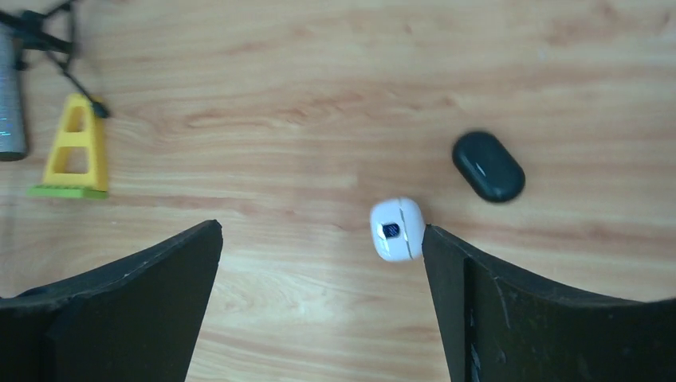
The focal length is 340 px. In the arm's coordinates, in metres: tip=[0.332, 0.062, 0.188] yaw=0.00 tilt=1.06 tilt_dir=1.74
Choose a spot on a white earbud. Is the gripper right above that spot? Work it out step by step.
White earbud: at (398, 223)
Spot straight below the gripper: (380, 236)
Gap right in the image ≈ 0.016 m
Gap up in the image ≈ 0.012 m
Image right, in the arm's axes = (cos(yaw), sin(yaw)) = (cos(0.00), sin(0.00)) = (1.000, 0.000)
Image up, in the arm's axes = (-sin(yaw), cos(yaw)) = (0.000, 1.000)
Move = gap right × image right + gap up × image up = 0.016 × (1.000, 0.000) + 0.012 × (0.000, 1.000) = (0.016, 0.012) m
New position = tip + move = (0.332, 0.062) + (0.016, 0.012) = (0.348, 0.074) m
Length of the move = √(0.016² + 0.012²) = 0.02000 m
Lined up (within 0.02 m)? 0.02000 ≥ 0.02, so no
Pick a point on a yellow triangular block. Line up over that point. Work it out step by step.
Yellow triangular block: at (73, 137)
Spot straight below the gripper: (380, 236)
Gap right in the image ≈ -0.389 m
Gap up in the image ≈ 0.131 m
Image right, in the arm's axes = (cos(yaw), sin(yaw)) = (cos(0.00), sin(0.00)) = (1.000, 0.000)
Image up, in the arm's axes = (-sin(yaw), cos(yaw)) = (0.000, 1.000)
Move = gap right × image right + gap up × image up = -0.389 × (1.000, 0.000) + 0.131 × (0.000, 1.000) = (-0.389, 0.131) m
New position = tip + move = (0.332, 0.062) + (-0.389, 0.131) = (-0.057, 0.193) m
Length of the move = √((-0.389)² + 0.131²) = 0.410 m
Lined up already (within 0.02 m)? 0.410 ≥ 0.02, so no
